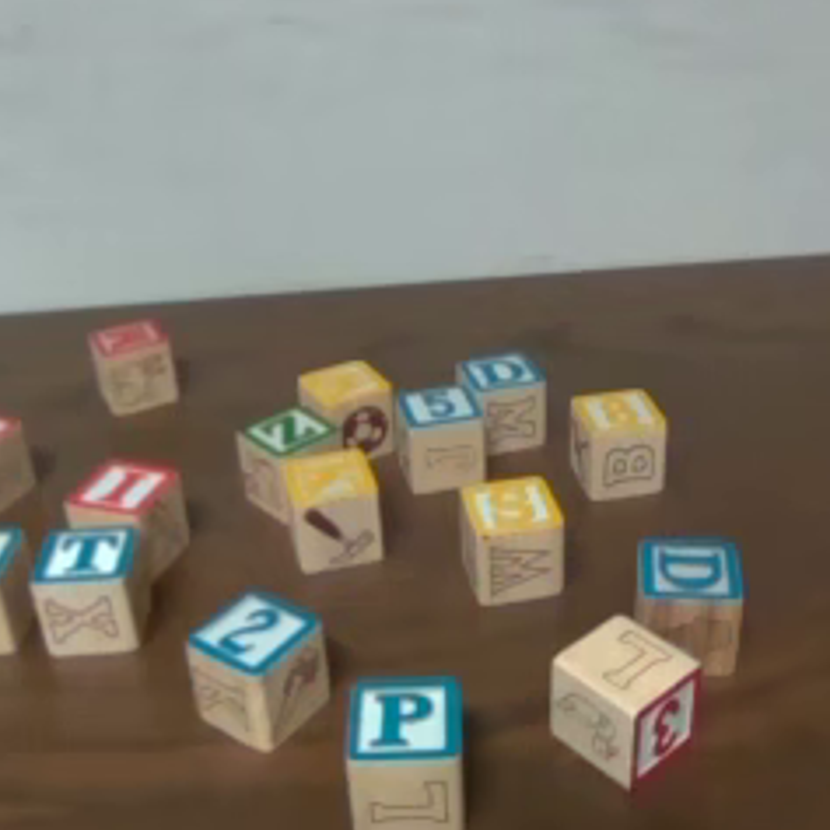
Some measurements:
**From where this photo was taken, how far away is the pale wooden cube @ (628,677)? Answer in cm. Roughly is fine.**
31cm

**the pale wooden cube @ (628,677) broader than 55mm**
no

